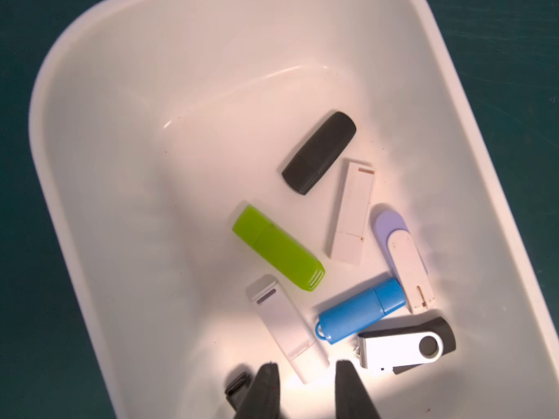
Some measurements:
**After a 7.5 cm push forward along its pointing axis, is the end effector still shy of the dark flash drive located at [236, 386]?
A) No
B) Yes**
A) No

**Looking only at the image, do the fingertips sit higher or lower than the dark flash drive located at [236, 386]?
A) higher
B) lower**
A) higher

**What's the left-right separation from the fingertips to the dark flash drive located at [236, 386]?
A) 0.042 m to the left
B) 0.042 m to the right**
A) 0.042 m to the left

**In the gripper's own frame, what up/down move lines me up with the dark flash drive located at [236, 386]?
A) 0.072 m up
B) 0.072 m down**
B) 0.072 m down

